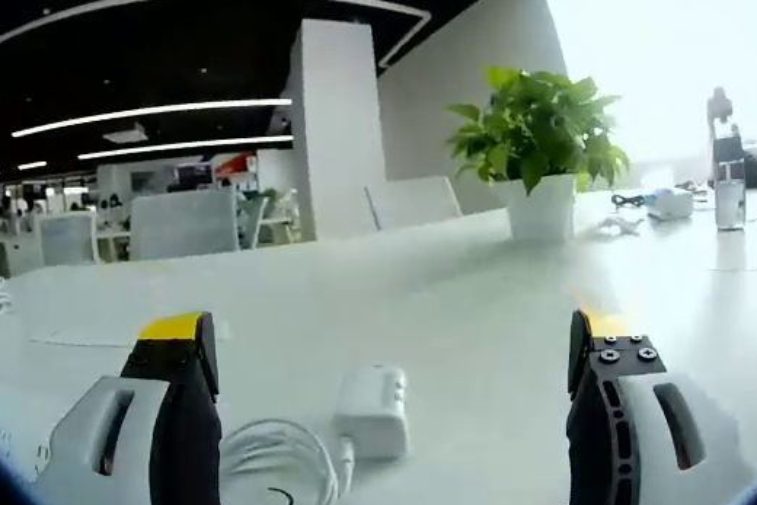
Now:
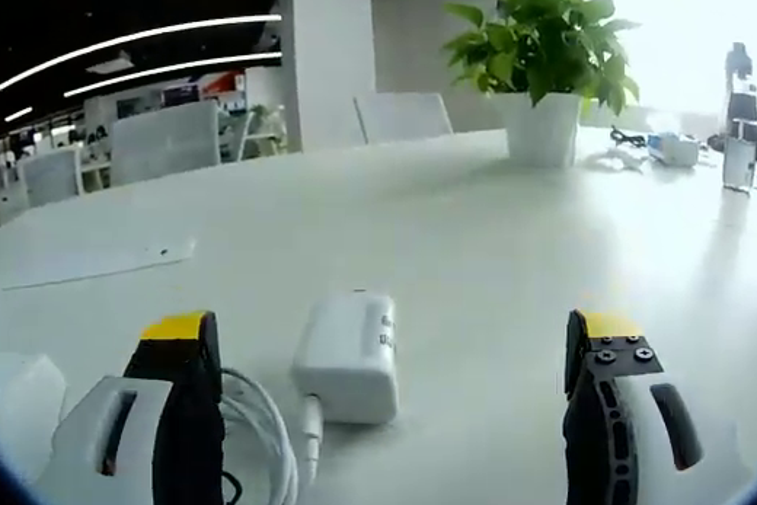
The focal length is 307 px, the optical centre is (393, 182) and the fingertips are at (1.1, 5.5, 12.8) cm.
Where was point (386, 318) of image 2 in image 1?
[399, 383]
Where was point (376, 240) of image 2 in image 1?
[391, 325]
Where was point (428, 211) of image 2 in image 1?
[436, 296]
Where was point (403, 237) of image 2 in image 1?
[414, 322]
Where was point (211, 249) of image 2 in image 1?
[242, 331]
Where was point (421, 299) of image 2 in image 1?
[429, 371]
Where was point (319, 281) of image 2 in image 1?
[344, 360]
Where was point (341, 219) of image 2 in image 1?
[359, 307]
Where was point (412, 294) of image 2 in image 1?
[424, 368]
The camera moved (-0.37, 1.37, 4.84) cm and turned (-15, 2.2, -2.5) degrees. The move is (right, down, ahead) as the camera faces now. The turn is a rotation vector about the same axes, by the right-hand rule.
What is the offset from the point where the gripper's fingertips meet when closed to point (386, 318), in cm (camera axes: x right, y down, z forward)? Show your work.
In image 1: (399, 383)
Lens distortion: too large to triangulate
Depth by eye ~ 11.2 cm
Right of the camera ~ -0.3 cm
Down from the camera ~ 5.3 cm
From the fingertips = (right, down, depth) - fingertips = (-0.3, 5.3, 11.2) - (1.1, 5.5, 12.8) = (-1.4, -0.2, -1.6) cm
Would the fingertips close on that exact spot? yes
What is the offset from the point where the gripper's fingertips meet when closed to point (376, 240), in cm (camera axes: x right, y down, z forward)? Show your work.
In image 1: (391, 325)
Lens distortion: small
Without the rotation = (391, 325) rotated by (15, -2.2, 2.5) degrees = (376, 236)
Disparity in y = 236 - 240 = -4 px, too small to triangulate
Depth by eye ~ 26.6 cm
Right of the camera ~ -1.5 cm
Down from the camera ~ 5.2 cm
From the fingertips = (right, down, depth) - fingertips = (-1.5, 5.2, 26.6) - (1.1, 5.5, 12.8) = (-2.6, -0.3, 13.8) cm
Would the fingertips close on that exact spot? no
